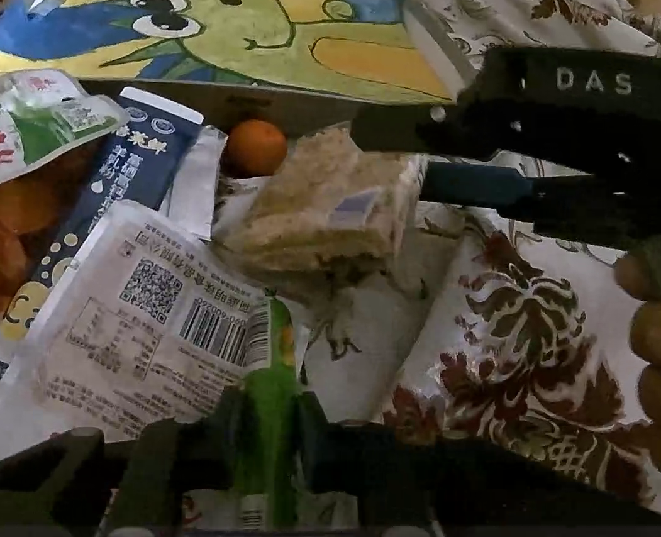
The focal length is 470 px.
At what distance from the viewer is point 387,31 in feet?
1.44

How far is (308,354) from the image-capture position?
183 millimetres

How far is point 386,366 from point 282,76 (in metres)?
0.24

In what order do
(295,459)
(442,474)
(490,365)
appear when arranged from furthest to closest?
(490,365) > (295,459) > (442,474)

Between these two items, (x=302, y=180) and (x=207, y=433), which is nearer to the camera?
(x=207, y=433)

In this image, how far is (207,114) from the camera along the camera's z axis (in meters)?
0.26

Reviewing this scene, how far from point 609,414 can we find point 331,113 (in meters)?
0.24

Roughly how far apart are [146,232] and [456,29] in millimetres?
523

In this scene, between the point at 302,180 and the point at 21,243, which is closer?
the point at 21,243

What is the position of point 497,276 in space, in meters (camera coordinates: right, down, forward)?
(0.081, 0.003, 0.218)

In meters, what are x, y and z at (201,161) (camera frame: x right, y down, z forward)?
(-0.062, -0.053, 0.220)

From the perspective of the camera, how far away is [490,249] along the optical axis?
0.23 meters

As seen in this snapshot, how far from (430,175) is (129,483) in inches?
6.88

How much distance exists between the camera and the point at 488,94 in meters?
0.12

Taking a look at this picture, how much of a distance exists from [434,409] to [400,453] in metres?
0.10

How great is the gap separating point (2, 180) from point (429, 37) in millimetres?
403

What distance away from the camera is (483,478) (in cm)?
7.6

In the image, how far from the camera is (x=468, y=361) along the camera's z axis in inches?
7.65

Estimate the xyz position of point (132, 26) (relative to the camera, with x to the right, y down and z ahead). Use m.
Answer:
(-0.156, -0.204, 0.326)

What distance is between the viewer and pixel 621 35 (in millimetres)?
386

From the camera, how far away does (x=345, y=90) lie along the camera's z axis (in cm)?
34.2

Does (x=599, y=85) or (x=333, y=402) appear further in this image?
(x=333, y=402)

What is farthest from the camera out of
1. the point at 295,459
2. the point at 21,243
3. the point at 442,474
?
the point at 21,243
